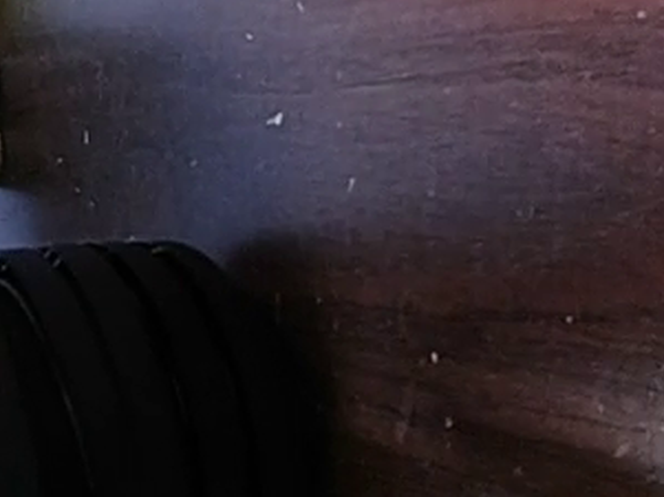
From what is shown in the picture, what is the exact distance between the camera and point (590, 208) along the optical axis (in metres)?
0.091

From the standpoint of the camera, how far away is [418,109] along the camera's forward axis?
11.6cm

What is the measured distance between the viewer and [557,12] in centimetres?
9.3

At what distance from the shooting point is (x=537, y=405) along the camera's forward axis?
10.0cm

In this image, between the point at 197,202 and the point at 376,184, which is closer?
the point at 376,184

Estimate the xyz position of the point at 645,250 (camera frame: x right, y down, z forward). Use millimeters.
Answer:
(38, 0, 85)

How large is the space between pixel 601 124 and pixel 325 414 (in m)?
0.080

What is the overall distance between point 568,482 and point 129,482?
0.067 metres

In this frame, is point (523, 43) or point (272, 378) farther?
point (272, 378)

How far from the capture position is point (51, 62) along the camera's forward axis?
0.278 metres

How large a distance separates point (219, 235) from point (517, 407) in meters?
0.089

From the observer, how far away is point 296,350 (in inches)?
5.86

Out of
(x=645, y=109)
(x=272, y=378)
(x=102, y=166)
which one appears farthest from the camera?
(x=102, y=166)

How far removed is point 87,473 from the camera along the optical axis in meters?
0.111

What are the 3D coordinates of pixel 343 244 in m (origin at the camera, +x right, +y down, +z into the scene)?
(0.002, -0.001, 0.134)

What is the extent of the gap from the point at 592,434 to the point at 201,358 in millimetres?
68

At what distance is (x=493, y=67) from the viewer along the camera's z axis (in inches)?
4.03

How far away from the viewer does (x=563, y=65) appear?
3.65 inches

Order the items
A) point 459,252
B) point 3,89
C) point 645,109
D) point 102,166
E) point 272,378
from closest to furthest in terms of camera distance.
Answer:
point 645,109 → point 459,252 → point 272,378 → point 102,166 → point 3,89

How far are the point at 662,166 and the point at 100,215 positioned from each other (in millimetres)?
193

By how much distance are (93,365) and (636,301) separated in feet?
0.275

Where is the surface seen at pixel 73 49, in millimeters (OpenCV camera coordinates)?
(-93, -73, 255)
